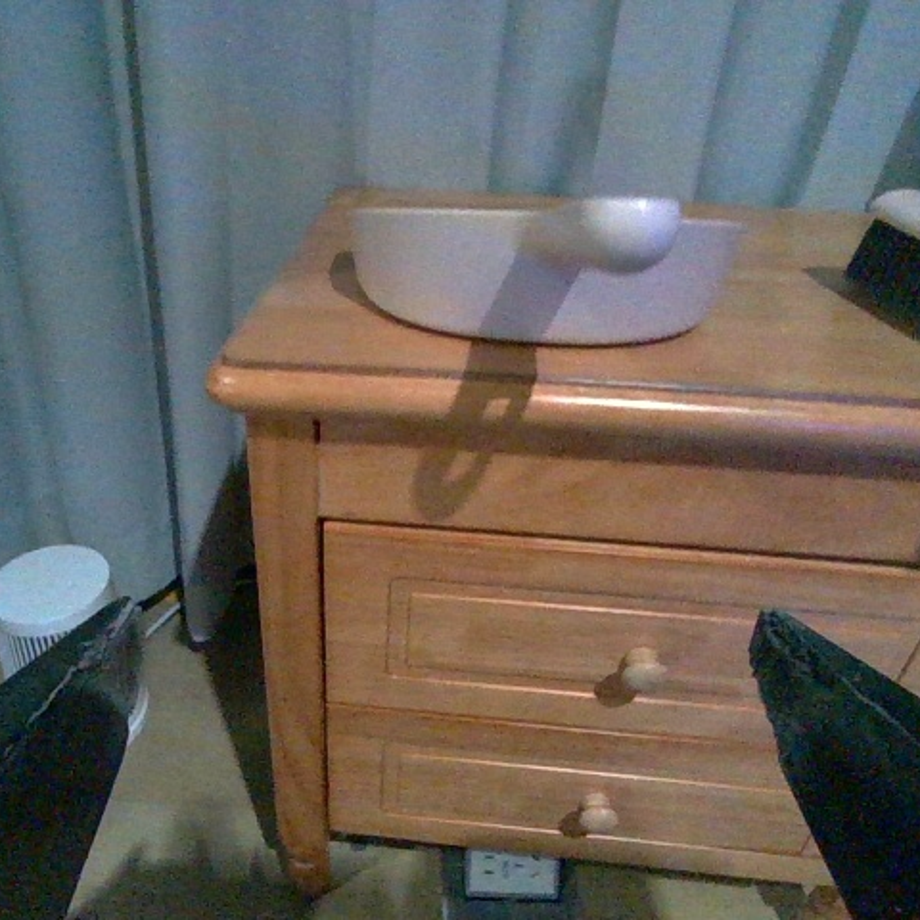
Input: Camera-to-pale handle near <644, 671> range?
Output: 0.429 m
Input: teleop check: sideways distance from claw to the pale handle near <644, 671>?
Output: right 0.141 m
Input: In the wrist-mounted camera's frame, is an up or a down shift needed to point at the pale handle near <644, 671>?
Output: down
